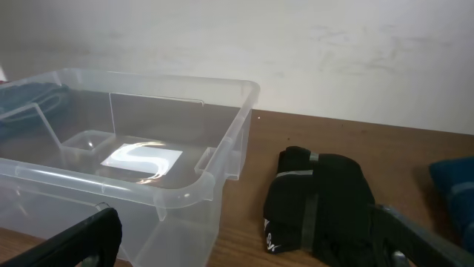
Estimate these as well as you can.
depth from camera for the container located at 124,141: roughly 0.477 m
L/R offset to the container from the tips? 0.223 m to the left
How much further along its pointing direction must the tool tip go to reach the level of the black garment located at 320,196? roughly 0.153 m
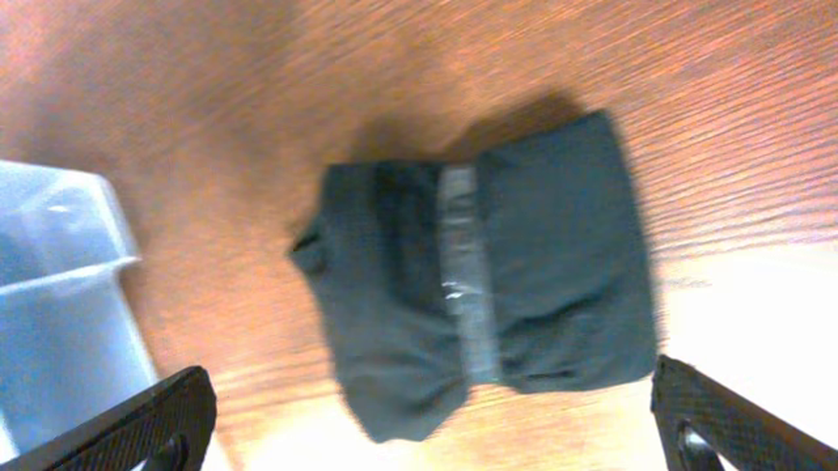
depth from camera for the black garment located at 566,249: roughly 0.173 m
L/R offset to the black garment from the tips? 0.061 m to the right
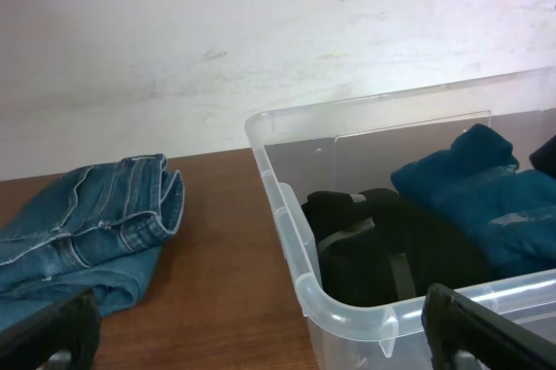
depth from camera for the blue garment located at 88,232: roughly 0.321 m
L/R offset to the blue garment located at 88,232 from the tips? 0.169 m to the left
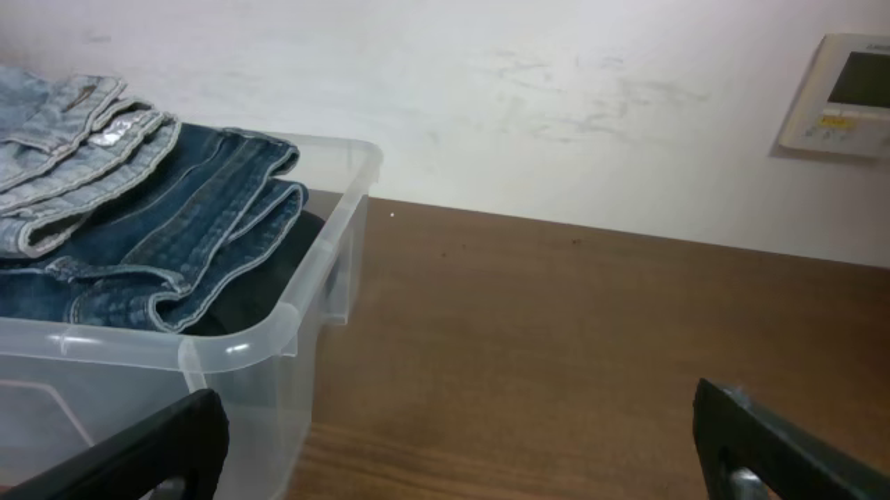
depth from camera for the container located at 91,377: roughly 0.182 m
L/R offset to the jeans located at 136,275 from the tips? 0.154 m to the left
